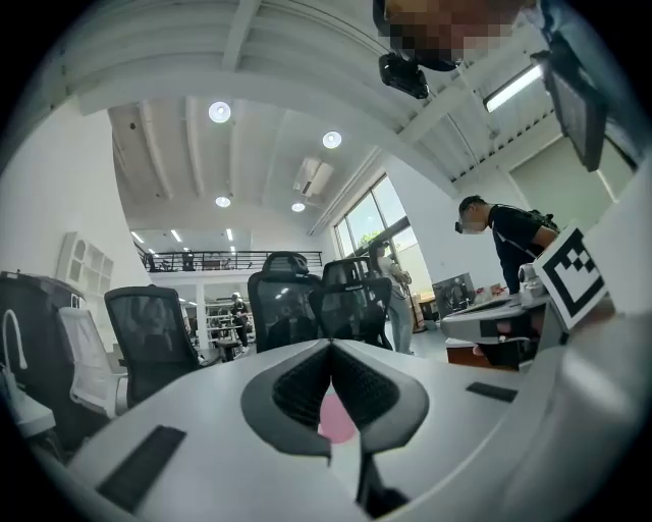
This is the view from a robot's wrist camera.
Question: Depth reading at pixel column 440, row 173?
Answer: 2.0 meters.

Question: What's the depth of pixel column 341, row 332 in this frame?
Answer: 0.9 meters.

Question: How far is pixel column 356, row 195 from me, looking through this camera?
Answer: 4.4 meters.

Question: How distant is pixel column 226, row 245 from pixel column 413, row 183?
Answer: 5.9 meters.

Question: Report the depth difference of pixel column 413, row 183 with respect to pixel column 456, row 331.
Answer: 2.9 meters.

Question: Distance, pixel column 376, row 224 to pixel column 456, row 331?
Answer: 4.6 meters.

